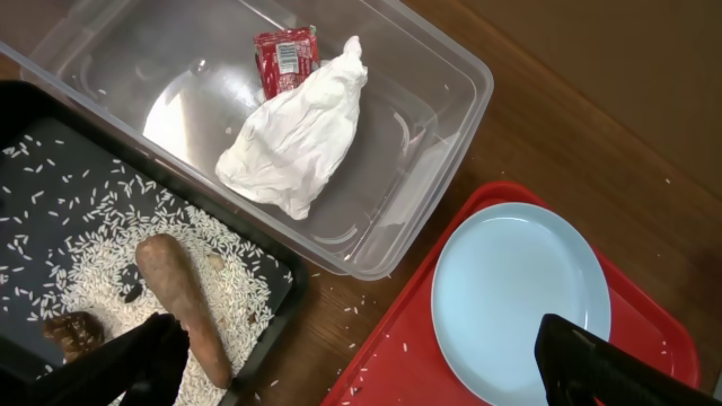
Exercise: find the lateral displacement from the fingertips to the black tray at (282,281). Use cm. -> Left by 6.6 cm.
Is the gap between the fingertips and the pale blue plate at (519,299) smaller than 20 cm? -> No.
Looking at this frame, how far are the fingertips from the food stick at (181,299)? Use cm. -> 21.7 cm.
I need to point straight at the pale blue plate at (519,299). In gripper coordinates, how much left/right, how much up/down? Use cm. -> Right by 15.2 cm, down by 16.3 cm.
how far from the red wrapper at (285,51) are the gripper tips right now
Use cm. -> 28.6 cm.
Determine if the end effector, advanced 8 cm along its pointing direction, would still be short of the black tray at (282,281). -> Yes.
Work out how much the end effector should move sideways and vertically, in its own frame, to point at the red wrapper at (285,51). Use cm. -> Left by 6.6 cm, up by 5.2 cm.
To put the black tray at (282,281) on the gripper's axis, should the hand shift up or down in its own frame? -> Down.
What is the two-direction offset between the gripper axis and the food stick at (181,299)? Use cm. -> Left by 13.1 cm, down by 10.7 cm.
